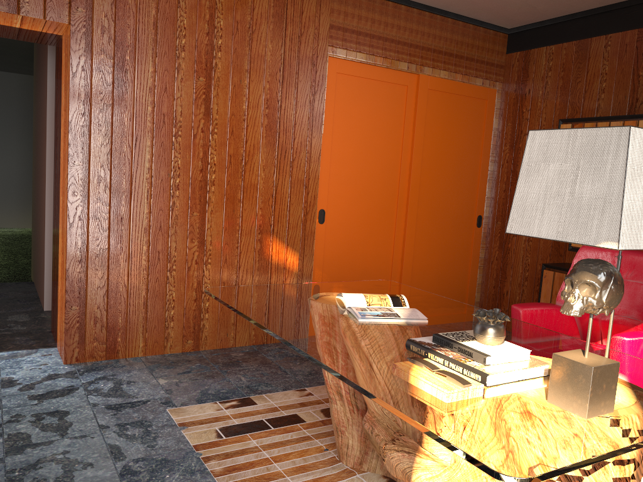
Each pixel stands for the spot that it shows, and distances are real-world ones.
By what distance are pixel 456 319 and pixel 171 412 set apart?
57.5 inches

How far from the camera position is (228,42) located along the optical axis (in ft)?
11.6

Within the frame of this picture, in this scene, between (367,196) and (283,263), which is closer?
(283,263)

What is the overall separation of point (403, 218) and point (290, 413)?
216 cm

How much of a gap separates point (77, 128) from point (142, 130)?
0.36 meters

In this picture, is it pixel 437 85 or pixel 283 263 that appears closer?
pixel 283 263

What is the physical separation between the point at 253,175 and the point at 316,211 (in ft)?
1.83

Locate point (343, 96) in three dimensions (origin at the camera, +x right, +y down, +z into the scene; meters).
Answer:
(0.16, -1.06, 4.09)

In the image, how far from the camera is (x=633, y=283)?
2792 millimetres

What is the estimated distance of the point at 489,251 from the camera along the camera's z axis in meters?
4.96

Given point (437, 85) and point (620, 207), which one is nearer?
point (620, 207)

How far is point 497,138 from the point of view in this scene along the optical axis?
4.89 metres

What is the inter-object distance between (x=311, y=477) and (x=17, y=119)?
9.30 meters

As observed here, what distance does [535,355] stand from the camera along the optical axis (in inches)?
77.5

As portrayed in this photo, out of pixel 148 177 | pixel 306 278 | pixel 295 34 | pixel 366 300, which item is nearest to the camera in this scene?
pixel 366 300

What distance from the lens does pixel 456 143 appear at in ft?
15.4

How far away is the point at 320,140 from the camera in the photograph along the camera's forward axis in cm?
398

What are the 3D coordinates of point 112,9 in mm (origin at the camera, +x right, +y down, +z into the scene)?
(-1195, -1324, 3179)

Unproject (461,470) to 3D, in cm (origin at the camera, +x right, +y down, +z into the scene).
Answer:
(44, 73, 177)

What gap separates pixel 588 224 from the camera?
1.29m

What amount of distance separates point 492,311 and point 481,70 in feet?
11.1

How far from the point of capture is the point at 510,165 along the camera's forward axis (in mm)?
4757

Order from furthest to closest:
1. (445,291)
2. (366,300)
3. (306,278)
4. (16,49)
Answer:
(16,49) > (445,291) > (306,278) > (366,300)
